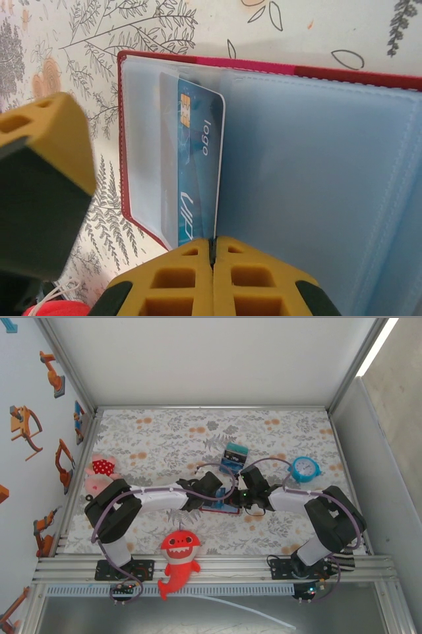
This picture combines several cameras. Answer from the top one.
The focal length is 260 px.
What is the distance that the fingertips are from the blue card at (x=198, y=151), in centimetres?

about 3.8 cm

